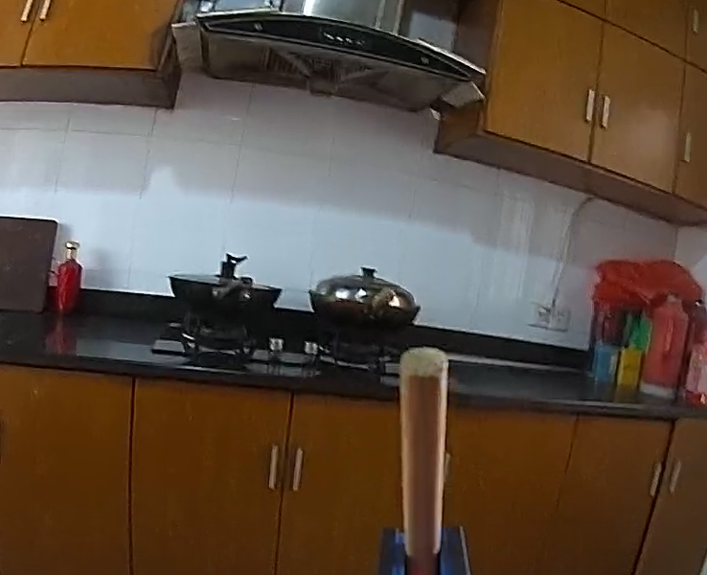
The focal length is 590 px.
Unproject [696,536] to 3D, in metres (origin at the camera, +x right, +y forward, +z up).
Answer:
(1.198, 1.665, -0.831)

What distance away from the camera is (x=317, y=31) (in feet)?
4.724

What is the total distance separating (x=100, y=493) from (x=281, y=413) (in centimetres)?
48.9

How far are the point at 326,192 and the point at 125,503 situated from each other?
3.723 feet

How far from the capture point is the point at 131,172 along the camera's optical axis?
178.4 centimetres

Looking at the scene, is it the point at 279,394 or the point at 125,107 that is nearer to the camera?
the point at 279,394

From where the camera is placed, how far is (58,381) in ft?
4.029

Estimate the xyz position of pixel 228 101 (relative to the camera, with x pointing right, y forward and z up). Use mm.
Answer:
(-412, 1839, 618)

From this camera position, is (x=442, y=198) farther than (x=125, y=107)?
Yes

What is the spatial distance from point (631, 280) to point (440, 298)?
0.719 m

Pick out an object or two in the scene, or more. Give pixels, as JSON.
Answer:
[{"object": "kitchen counter", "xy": [118, 338]}, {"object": "wooden chopstick", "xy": [421, 439]}]

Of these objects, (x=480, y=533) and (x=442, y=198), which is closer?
(x=480, y=533)

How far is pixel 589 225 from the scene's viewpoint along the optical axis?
2133 mm

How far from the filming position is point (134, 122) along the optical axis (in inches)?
69.98

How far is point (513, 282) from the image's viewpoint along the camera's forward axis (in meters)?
2.071

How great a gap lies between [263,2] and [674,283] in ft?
5.801

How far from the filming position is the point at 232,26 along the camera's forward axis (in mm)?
1402

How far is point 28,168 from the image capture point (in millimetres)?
1709
